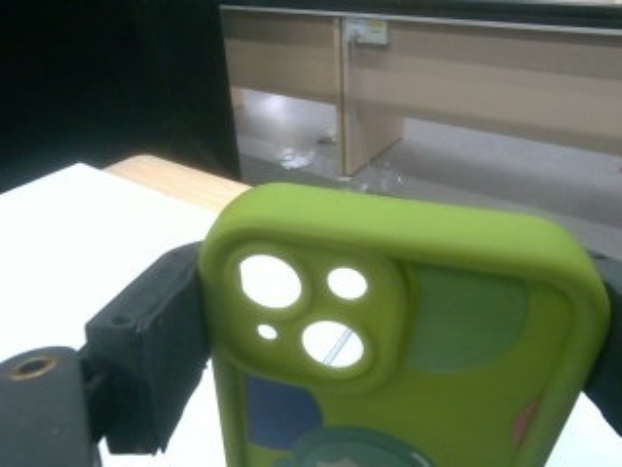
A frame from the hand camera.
**what depth is point (302,109) at
(a) 5768mm (b) 1846mm (c) 2698mm (d) 3945mm**
c

**what depth is the phone case at (414,322) at
(a) 79mm (b) 171mm**
a

**what depth is point (619,333) at
(a) 71mm (b) 139mm (c) 19mm (d) 36mm**
a

